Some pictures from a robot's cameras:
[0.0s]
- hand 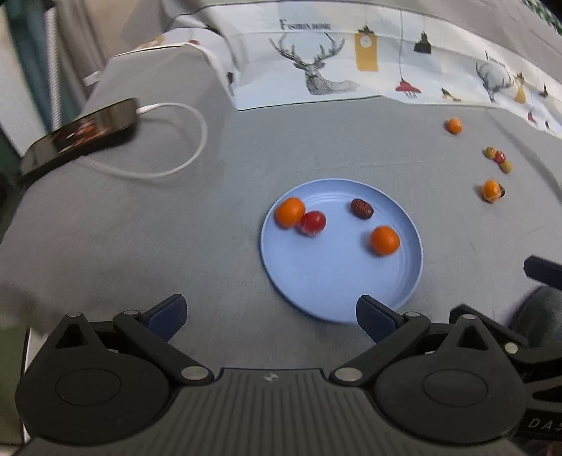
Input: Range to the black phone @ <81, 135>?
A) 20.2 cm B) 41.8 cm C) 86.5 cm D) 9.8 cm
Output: A
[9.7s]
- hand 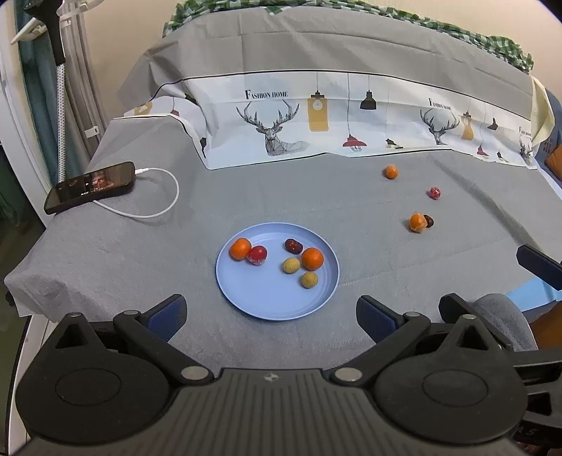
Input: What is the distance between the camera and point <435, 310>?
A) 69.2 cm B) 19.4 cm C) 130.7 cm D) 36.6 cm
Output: D
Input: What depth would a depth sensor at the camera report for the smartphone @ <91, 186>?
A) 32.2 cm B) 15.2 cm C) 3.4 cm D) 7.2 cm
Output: A
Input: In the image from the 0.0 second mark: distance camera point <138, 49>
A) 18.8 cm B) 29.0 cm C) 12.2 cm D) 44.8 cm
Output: D
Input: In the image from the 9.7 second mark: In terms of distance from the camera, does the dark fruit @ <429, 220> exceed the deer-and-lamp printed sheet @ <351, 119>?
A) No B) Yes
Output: A
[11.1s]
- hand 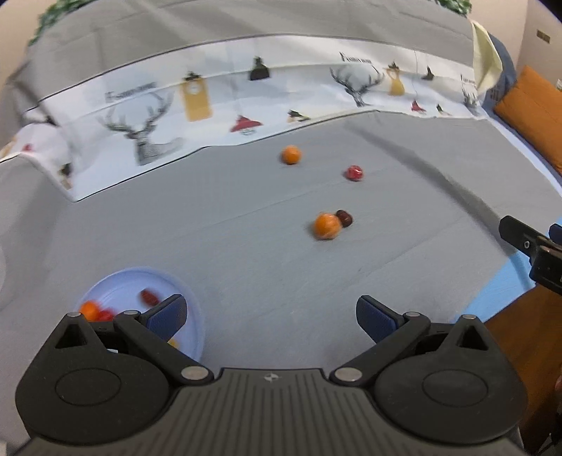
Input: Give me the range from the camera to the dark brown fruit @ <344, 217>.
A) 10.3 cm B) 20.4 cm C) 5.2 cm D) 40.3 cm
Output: D
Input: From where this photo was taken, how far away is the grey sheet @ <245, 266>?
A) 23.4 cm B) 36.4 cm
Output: B
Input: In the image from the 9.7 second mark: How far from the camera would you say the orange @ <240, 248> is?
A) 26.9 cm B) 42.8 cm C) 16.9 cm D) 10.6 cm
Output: B
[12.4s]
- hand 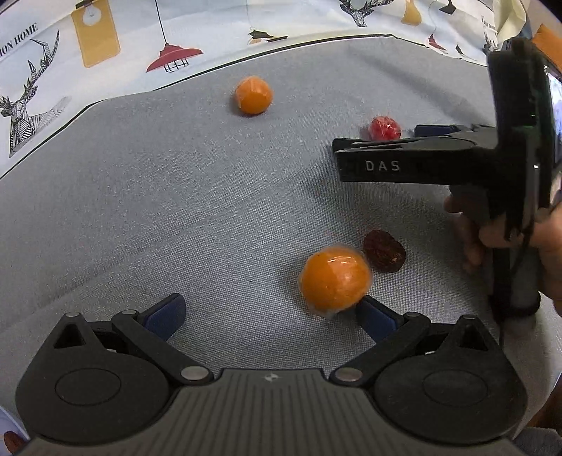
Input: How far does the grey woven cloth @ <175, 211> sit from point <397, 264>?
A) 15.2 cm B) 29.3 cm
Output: A
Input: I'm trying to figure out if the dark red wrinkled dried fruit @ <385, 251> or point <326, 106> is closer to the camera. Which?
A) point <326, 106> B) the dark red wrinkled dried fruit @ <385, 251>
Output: B
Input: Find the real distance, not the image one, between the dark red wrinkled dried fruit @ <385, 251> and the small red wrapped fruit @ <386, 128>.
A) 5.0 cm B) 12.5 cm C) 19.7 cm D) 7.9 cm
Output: B
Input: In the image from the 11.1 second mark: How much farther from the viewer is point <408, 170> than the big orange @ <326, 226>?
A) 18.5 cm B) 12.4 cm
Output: B
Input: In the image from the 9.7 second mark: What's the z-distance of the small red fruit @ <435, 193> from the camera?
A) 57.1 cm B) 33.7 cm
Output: A
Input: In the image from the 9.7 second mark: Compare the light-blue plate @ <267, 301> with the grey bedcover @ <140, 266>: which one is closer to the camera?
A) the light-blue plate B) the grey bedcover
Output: B
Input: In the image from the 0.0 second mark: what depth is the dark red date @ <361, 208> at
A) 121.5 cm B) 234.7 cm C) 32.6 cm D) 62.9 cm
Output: C
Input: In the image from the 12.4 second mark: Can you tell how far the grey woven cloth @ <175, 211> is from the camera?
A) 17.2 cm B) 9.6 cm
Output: A
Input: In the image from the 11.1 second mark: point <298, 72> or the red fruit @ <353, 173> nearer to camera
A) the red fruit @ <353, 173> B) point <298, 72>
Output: A
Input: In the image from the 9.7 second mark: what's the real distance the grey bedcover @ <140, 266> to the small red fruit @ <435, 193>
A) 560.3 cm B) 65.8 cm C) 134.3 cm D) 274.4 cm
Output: B
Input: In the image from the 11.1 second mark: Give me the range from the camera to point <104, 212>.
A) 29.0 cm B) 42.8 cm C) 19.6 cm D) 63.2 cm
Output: B
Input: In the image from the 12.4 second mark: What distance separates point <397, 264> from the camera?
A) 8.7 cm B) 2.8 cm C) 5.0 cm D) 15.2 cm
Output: D
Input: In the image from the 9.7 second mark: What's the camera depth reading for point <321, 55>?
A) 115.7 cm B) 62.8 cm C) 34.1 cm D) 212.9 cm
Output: B
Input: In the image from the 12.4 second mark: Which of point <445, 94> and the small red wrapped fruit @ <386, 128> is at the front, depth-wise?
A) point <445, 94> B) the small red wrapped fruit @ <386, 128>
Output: B
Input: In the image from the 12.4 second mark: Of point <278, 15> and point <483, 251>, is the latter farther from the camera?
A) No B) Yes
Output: A
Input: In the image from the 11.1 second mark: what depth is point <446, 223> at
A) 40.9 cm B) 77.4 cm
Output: A
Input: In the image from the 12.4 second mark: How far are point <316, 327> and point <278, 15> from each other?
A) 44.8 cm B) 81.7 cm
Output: A
